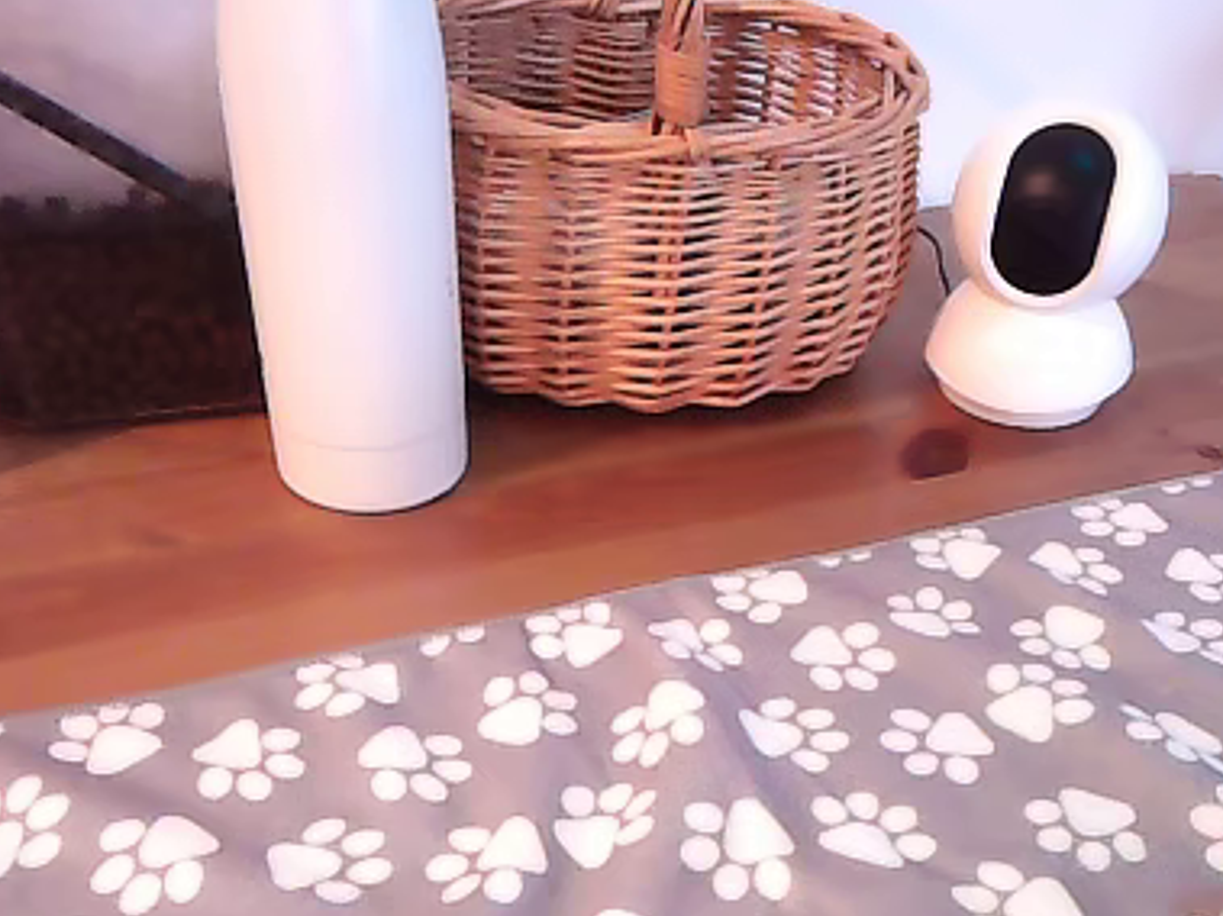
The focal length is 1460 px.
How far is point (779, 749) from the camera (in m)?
0.429
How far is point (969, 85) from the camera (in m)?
0.722
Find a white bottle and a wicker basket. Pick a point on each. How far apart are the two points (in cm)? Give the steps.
White bottle: pixel (333, 46), depth: about 40.5 cm
Wicker basket: pixel (685, 159), depth: about 49.0 cm
Gap in the image plane: about 9.9 cm
Depth gap = 49.0 - 40.5 = 8.5 cm
Straight-line distance = sqrt(gap in the image plane^2 + depth gap^2) = sqrt(9.9^2 + 8.5^2) = 13.0 cm
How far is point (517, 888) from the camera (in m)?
0.380
